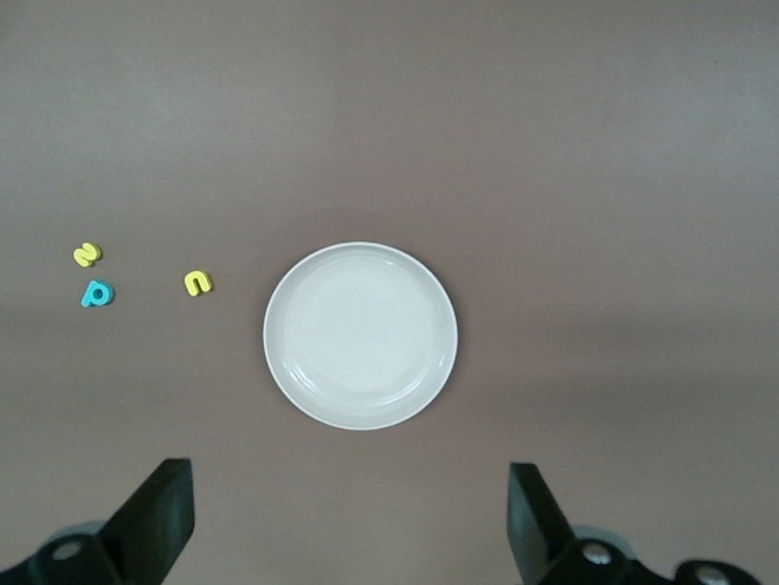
If the hand keeps moving straight where it points, how far until the fingertips are level with the plate near (361,331)?
0.401 meters from the fingertips.
Does the direction the gripper faces take it within 0.03 meters of the plate near (361,331)?
no
